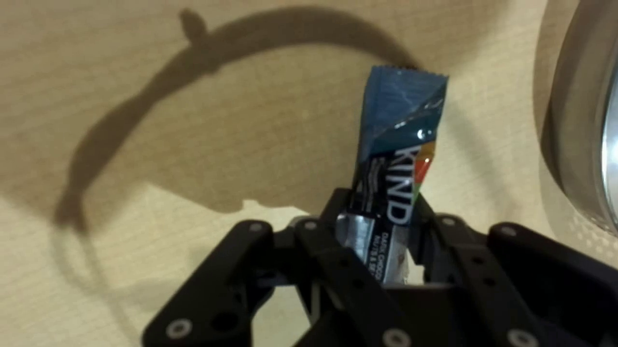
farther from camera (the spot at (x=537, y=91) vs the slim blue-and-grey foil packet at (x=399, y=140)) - The spot at (x=537, y=91)
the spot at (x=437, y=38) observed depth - 15.0 cm
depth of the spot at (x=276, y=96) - 14.8 cm
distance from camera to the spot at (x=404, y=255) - 14.8 cm
